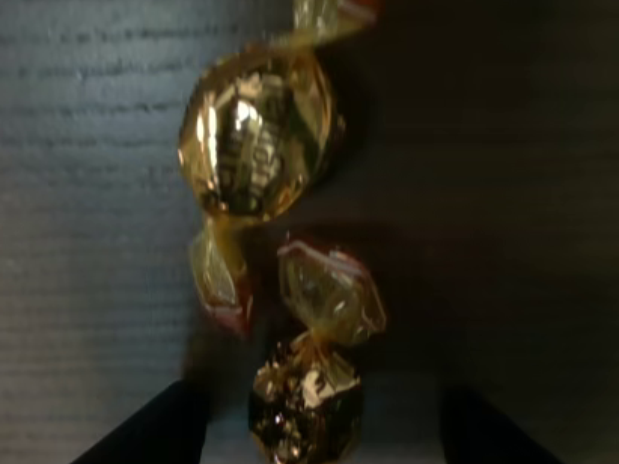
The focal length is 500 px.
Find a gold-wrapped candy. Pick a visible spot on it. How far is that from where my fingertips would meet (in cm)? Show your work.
Where the fingertips would meet: pixel (336, 383), depth ≈ 9.9 cm
Gold-wrapped candy: pixel (304, 395), depth ≈ 7.8 cm
Ahead = object depth - fingertip depth = 7.8 - 9.9 = -2.1 cm
Right of the fingertips ≈ -0.5 cm
Down from the fingertips ≈ -0.5 cm
Total distance = √(ahead² + right² + down²) = √((-2.1)² + (-0.5)² + (-0.5)²) = 2.2 cm
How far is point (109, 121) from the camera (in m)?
0.08
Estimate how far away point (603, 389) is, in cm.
9.7
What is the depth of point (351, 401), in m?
0.08
